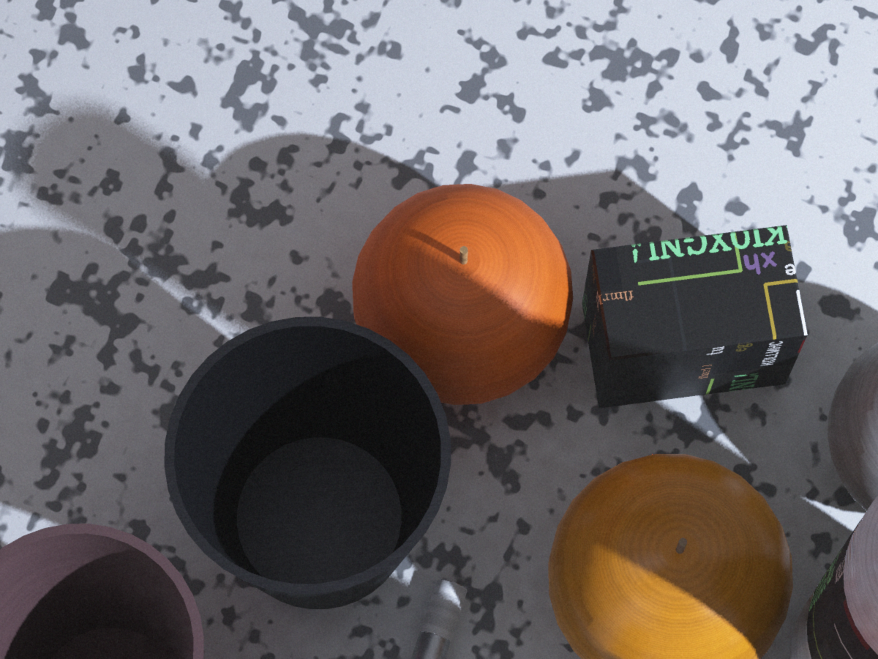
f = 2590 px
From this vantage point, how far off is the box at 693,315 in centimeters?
81.7

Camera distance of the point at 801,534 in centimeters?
85.3

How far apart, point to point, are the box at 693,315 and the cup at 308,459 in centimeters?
13.8

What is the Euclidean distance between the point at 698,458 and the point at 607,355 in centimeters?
4.3

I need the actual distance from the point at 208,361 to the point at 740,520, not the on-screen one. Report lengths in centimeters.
16.9

